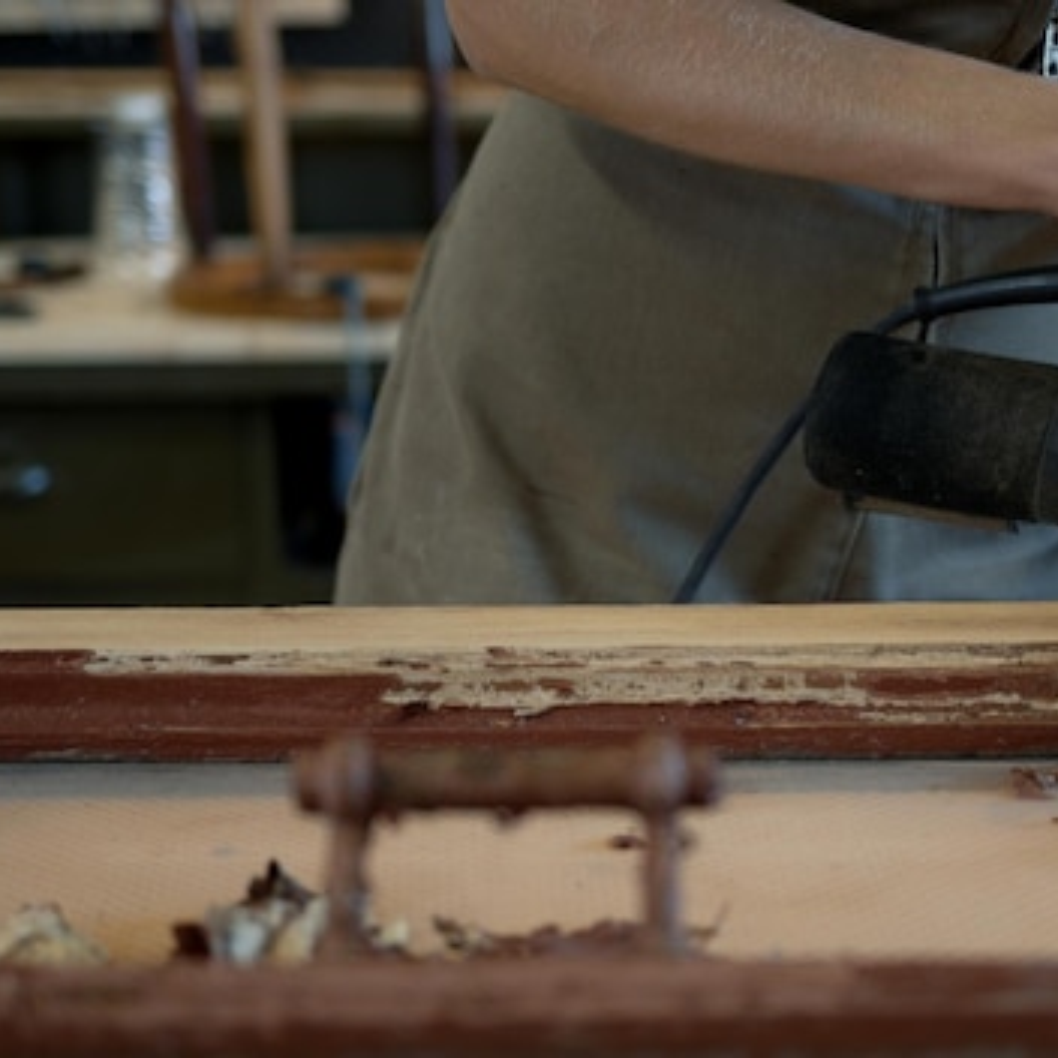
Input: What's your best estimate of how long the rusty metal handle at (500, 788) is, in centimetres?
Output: 12.9
